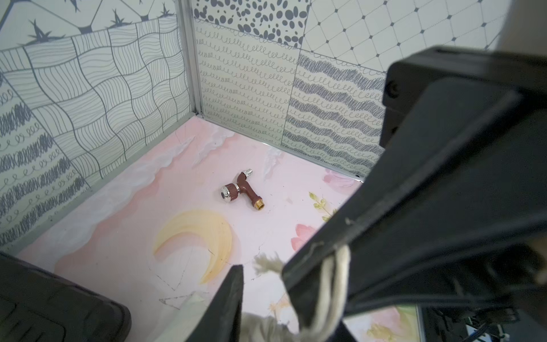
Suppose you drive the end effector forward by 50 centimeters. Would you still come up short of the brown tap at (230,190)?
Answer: No
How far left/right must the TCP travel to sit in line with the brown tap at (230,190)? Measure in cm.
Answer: 9.1 centimeters left
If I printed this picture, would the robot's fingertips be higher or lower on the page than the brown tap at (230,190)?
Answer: Lower
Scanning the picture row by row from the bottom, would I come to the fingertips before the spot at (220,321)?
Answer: No
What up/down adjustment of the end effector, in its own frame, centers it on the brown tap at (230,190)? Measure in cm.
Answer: 16.1 centimeters down
